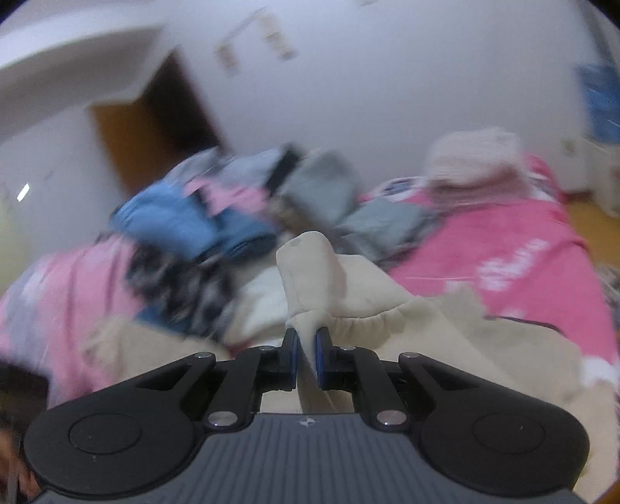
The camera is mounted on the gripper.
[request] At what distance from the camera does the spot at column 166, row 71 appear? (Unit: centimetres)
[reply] 192.7 cm
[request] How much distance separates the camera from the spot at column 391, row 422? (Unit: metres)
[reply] 0.062 m
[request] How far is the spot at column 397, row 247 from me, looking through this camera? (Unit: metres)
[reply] 0.524 m
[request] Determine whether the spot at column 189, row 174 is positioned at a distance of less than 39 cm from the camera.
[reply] no
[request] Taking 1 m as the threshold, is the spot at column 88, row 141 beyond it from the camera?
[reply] yes
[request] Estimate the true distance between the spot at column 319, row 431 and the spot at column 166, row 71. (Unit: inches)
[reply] 113.0 in
